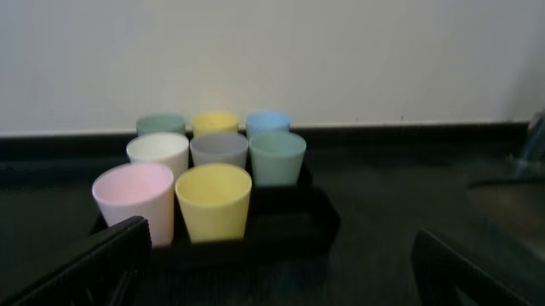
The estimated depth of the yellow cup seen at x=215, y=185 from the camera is 31.5 cm.
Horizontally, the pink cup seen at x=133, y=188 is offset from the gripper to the left.
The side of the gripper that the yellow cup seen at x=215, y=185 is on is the left.
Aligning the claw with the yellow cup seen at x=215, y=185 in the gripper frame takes 7.1 cm left and 9.9 cm down.
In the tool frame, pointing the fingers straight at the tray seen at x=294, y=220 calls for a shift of 2.2 cm right and 16.2 cm down.
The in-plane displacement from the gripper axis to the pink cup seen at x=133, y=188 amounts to 15.5 cm left and 9.2 cm down.
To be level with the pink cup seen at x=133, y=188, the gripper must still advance 16.8 cm.
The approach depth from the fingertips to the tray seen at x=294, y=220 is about 21.1 cm.
